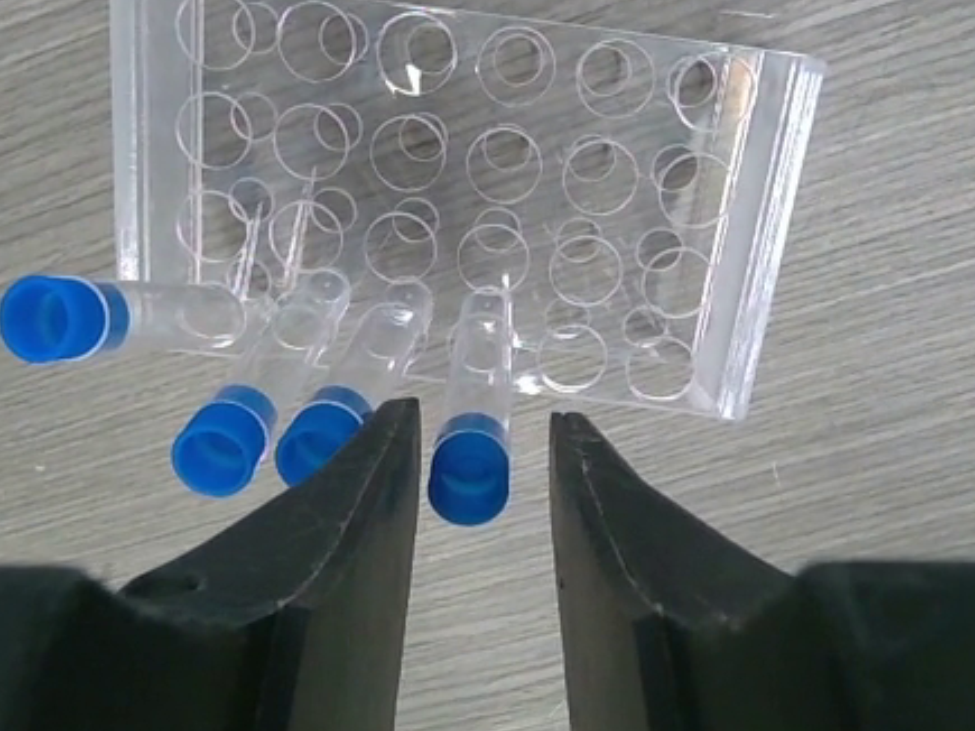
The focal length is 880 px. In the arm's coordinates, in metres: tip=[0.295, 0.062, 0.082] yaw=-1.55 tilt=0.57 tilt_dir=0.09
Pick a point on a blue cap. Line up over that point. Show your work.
Blue cap: at (216, 454)
Spot straight below the gripper: (479, 434)
Error right in the image ≈ -0.039 m
Error up in the image ≈ 0.004 m
Image right, in the arm's axes = (cos(yaw), sin(yaw)) = (cos(-1.55), sin(-1.55)) = (0.021, -1.000)
Image up, in the arm's axes = (-sin(yaw), cos(yaw)) = (1.000, 0.021)
Move = error right × image right + error up × image up = -0.039 × (0.021, -1.000) + 0.004 × (1.000, 0.021) = (0.003, 0.039) m
New position = tip + move = (0.295, 0.062) + (0.003, 0.039) = (0.298, 0.101) m
Distance to move = √(0.003² + 0.039²) = 0.039 m
Lined up already (within 0.02 m)? 0.039 ≥ 0.02, so no
